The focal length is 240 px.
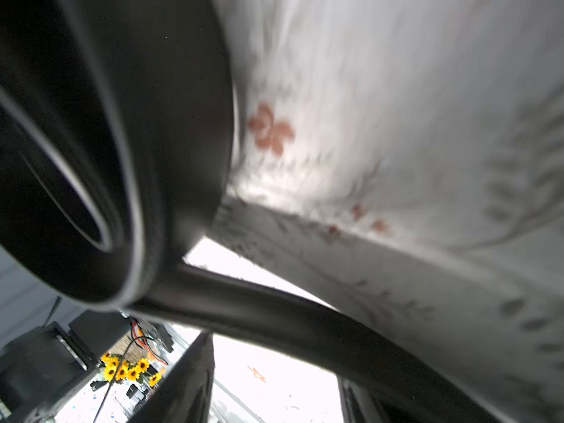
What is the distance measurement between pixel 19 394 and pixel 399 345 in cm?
40.8

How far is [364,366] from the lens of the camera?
0.072m

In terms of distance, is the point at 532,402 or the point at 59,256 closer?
the point at 532,402

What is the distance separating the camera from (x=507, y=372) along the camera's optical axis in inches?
2.54

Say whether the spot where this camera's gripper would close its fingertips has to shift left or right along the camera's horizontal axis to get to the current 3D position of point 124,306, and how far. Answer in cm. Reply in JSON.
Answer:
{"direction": "left", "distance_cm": 5.3}

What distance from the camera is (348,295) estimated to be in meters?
0.083

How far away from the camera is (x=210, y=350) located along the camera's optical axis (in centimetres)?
8.6

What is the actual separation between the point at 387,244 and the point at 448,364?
0.142 ft

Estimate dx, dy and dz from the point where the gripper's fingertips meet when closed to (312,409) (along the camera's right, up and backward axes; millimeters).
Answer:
(20, -69, -59)

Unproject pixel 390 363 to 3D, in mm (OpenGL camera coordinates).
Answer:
(33, -43, -73)

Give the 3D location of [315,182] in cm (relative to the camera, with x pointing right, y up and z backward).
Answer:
(0.9, 0.8, -6.7)

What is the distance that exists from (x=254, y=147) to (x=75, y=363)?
0.408m

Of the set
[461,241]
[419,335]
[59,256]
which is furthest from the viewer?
[59,256]

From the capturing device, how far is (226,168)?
0.247 feet

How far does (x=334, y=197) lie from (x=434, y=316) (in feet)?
0.140

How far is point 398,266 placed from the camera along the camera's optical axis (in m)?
0.066

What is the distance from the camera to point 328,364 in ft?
0.235

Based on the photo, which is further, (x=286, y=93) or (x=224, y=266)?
(x=224, y=266)

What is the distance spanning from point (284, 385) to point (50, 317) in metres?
0.349

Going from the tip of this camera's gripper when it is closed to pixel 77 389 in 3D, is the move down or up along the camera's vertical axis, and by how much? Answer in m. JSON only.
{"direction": "down", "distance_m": 0.168}

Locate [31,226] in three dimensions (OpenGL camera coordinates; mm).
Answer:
(-105, -6, -98)

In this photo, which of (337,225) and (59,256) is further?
(59,256)

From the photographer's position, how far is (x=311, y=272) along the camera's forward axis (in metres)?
0.088

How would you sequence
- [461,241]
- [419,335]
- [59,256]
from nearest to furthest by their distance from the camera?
[461,241] < [419,335] < [59,256]

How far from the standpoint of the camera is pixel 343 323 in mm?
79

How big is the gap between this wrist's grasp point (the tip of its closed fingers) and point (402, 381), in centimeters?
4.5

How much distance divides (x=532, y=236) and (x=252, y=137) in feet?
0.221
